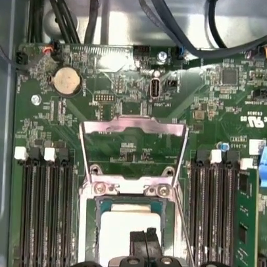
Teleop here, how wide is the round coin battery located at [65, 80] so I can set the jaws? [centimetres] 2.3 cm.
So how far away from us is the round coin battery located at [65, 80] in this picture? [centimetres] 19.2 cm.
